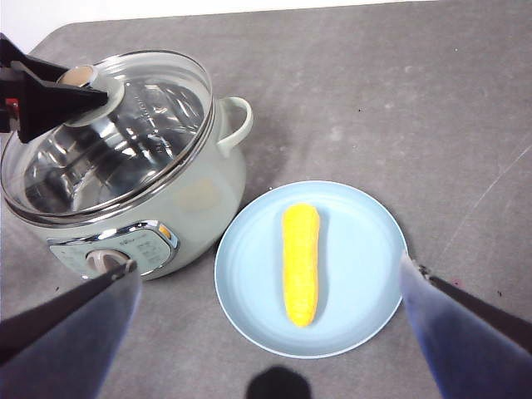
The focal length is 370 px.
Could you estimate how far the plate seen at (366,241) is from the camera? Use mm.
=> 409
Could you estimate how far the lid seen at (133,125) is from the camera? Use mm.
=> 493
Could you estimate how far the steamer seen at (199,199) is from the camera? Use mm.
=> 380
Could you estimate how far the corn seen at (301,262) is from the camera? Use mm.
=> 371
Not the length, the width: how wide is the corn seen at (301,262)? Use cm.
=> 3.5
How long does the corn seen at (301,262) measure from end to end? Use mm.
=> 131
